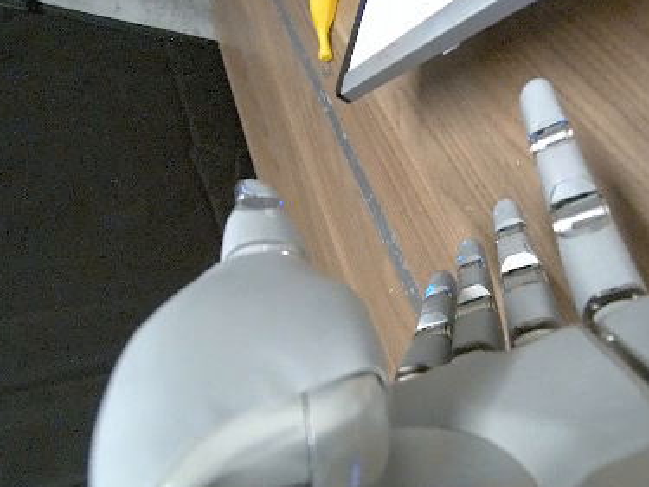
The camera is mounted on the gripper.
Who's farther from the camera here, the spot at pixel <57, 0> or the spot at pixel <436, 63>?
the spot at pixel <57, 0>

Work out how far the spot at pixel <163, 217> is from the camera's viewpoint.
approx. 67.9 cm

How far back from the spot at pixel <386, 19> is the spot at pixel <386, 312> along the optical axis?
approx. 15.2 cm

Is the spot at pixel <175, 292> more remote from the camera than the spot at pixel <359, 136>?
yes

